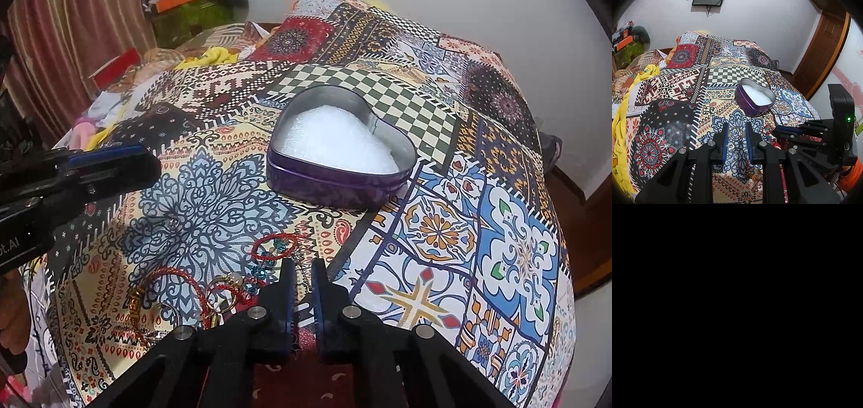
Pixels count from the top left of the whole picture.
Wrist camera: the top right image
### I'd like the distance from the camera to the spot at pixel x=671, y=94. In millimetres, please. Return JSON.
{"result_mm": 190}

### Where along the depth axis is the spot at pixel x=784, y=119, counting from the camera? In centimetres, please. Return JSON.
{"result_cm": 21.6}

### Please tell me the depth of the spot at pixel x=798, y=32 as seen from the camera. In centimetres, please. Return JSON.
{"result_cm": 123.0}

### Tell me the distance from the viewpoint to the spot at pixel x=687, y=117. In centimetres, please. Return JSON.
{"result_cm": 15.5}

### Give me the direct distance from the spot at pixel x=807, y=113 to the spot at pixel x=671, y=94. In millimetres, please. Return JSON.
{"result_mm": 432}

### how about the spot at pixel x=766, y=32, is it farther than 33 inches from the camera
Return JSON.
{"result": true}

